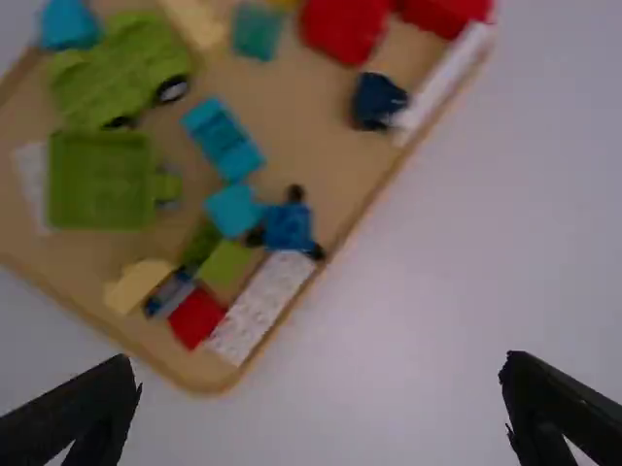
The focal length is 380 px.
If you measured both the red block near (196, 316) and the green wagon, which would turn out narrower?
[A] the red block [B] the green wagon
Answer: [A]
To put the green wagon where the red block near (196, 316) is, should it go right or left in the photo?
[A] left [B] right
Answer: [B]
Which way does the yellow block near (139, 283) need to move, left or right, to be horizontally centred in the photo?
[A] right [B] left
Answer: [A]
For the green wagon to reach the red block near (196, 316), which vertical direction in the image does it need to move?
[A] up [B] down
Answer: [B]
